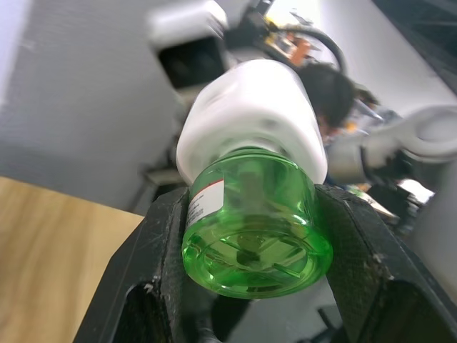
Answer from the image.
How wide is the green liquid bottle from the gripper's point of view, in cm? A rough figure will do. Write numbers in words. Four centimetres.
